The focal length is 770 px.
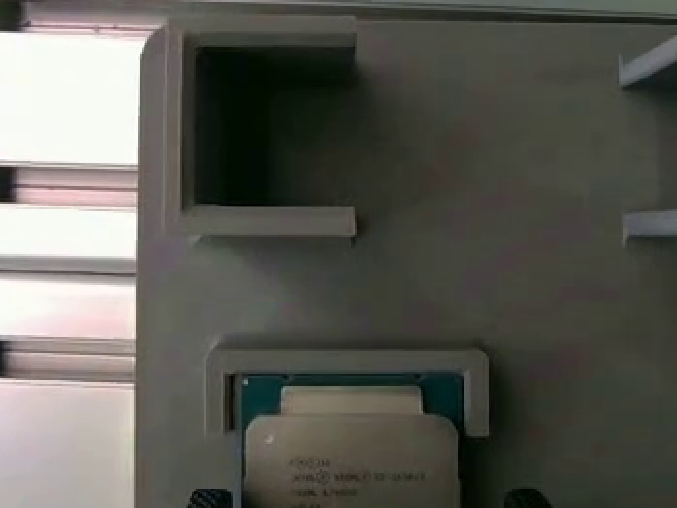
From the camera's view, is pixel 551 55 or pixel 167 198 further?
pixel 551 55

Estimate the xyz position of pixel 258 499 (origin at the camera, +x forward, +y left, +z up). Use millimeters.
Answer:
(156, 16, -48)

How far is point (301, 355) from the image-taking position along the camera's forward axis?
0.161m

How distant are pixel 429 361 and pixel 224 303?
0.152 ft

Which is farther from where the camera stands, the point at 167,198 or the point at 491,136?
the point at 491,136

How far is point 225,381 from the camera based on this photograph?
0.521ft

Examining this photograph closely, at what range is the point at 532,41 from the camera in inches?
6.64

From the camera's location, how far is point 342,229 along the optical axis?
0.132 m

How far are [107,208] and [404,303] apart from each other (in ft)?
0.233

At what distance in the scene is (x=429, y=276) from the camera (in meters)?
0.170

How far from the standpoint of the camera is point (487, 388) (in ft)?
0.561

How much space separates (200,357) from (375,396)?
4.0 cm

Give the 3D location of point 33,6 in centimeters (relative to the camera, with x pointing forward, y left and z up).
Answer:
(17.7, 7.2, 5.9)

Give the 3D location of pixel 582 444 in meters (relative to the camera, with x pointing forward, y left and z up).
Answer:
(0.172, -0.054, -0.042)

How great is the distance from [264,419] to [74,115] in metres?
0.082

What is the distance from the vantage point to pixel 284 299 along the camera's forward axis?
170 mm

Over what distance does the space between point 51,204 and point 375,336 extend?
8.1 centimetres

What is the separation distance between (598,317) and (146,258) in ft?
0.330

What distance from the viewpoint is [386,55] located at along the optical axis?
16.8cm

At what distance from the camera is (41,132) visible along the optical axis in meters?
0.175
